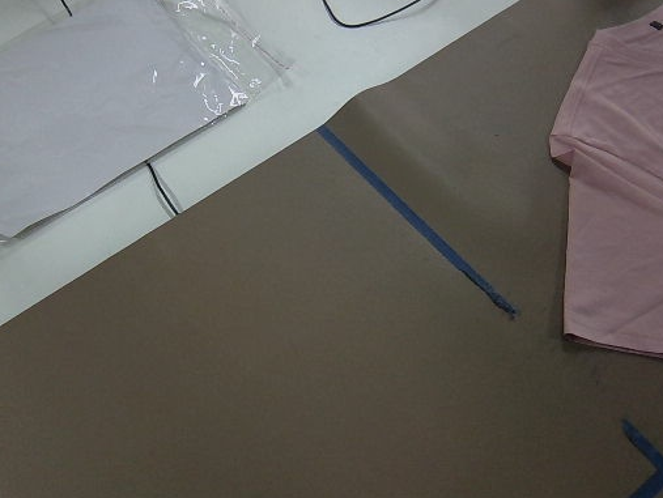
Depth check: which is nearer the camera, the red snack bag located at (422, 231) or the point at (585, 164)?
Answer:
can't see any red snack bag
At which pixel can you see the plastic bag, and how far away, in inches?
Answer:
(94, 93), 30 inches
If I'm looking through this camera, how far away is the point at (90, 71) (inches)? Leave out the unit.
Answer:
31
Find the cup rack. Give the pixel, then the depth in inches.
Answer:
not in the image
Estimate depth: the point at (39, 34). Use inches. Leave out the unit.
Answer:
32
